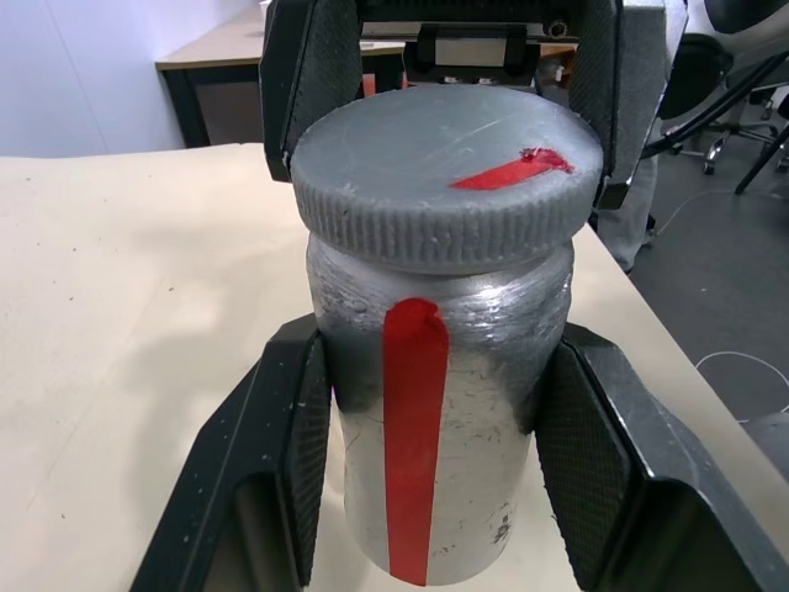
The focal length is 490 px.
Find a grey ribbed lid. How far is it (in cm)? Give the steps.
Location: (376, 167)
Opposite edges: (292, 178), (599, 178)
Apparent span = 599 - 292 = 307 px
Real span: about 4.2 cm
Distance from the camera = focal length * real span / apparent span = 490 * 4.2 / 307 = 6.7 cm
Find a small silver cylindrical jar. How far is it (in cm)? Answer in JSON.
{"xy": [445, 197], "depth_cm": 5.9}
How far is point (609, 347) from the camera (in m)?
0.076
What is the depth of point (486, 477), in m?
0.087
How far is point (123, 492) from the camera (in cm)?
25.6
